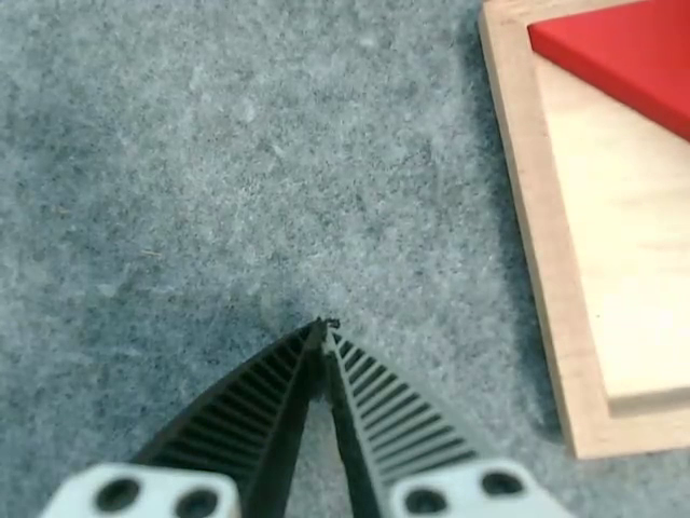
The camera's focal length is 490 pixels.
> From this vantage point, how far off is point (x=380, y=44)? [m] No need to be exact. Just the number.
0.14
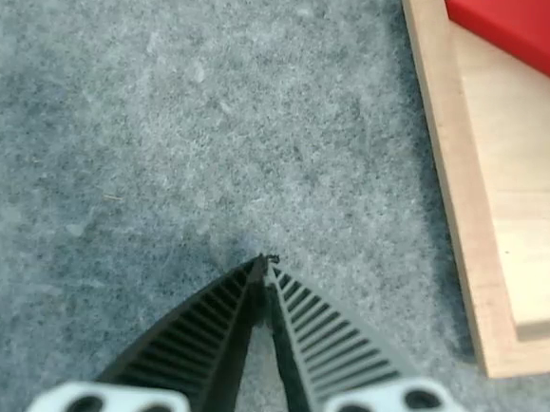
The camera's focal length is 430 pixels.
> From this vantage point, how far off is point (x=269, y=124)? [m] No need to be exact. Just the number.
0.14
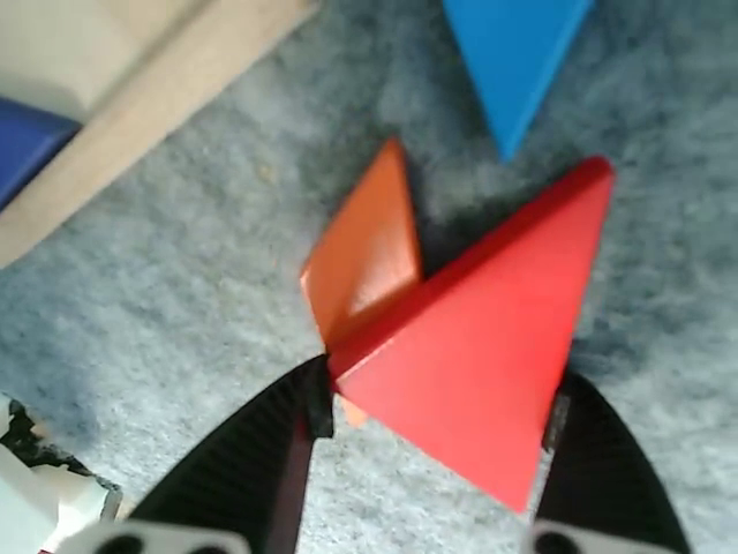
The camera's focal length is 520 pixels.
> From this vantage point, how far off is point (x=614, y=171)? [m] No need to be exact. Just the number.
0.09
